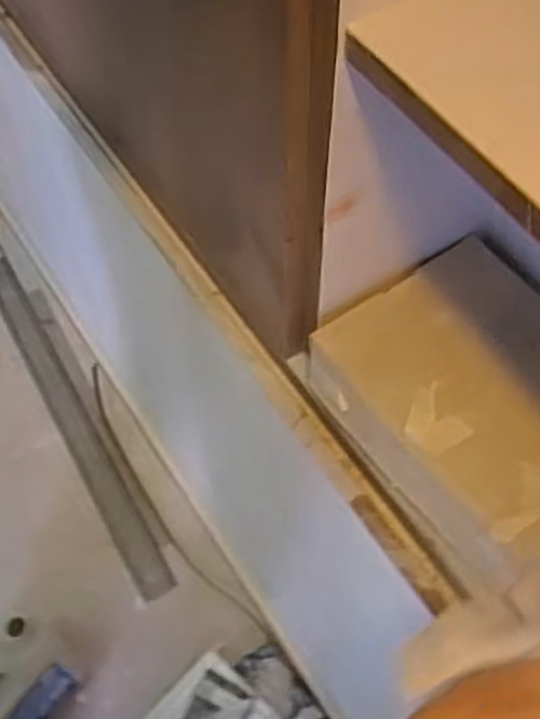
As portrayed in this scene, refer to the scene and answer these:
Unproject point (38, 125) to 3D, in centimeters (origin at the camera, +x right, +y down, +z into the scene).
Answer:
(-43.6, -44.8, 161.9)

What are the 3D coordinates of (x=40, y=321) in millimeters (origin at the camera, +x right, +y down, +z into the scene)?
(-456, -78, 1706)

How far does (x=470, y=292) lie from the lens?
0.723 m

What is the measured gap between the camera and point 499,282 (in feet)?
2.398

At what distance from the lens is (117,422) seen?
1558 mm

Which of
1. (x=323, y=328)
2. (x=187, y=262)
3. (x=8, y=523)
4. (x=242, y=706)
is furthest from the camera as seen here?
(x=8, y=523)

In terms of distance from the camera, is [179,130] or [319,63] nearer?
[319,63]

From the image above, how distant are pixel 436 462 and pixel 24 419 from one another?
3.702ft

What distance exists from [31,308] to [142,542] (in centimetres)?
57.2

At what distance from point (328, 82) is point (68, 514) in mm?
1117

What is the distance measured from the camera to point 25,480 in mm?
1527

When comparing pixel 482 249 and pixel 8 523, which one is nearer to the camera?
pixel 482 249

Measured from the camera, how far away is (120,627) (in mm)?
1347

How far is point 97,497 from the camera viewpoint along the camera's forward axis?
149.5 centimetres

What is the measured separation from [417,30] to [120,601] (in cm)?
109.7

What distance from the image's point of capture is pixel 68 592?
138.2 cm

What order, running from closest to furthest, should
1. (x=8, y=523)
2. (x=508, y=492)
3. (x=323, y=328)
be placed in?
(x=508, y=492) < (x=323, y=328) < (x=8, y=523)

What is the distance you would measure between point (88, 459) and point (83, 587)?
0.248m

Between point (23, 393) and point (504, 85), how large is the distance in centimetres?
129.4

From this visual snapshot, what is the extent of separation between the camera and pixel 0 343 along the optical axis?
1.693 meters

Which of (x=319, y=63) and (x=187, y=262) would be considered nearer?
(x=319, y=63)

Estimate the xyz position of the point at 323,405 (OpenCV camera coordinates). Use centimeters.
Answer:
(5.2, 4.2, 75.7)

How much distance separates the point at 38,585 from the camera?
1.397 metres
